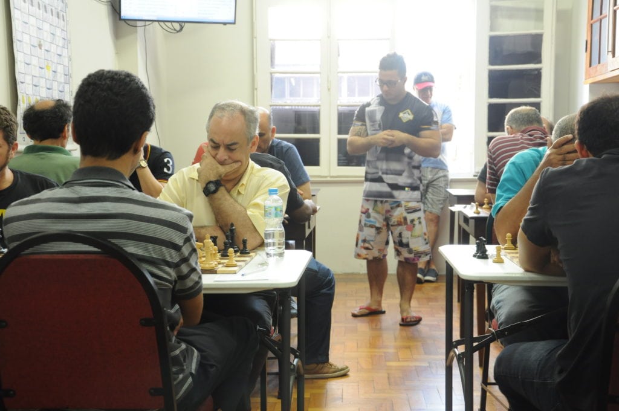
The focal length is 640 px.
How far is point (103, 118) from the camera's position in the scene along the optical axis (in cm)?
148

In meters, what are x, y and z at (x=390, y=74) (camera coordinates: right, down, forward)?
(0.52, -0.85, 4.12)

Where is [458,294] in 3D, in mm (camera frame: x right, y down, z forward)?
(1096, 652, 4691)

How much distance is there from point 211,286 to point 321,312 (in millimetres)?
1287

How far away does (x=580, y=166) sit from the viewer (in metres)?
1.82

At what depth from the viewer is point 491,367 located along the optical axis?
11.5ft

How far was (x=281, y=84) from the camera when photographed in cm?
602

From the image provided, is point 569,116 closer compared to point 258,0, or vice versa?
point 569,116

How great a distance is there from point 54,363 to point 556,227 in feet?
4.49

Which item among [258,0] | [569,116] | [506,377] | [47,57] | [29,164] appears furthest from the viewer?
[258,0]

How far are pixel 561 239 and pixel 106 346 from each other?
4.10ft

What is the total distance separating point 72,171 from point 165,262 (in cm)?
192

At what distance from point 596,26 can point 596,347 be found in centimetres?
405

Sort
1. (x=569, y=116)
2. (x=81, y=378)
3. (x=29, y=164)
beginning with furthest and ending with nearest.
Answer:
(x=29, y=164), (x=569, y=116), (x=81, y=378)

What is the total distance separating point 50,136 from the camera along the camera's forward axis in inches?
126

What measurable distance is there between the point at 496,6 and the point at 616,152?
4391 millimetres

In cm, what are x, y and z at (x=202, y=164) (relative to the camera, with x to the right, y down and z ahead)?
(-45, -17, 270)

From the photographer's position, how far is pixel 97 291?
1301 millimetres

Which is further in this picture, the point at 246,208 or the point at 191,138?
the point at 191,138

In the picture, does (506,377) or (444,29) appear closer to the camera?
(506,377)

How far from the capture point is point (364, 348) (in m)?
3.80

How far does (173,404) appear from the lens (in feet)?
4.56

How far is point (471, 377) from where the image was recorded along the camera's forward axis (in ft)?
7.20
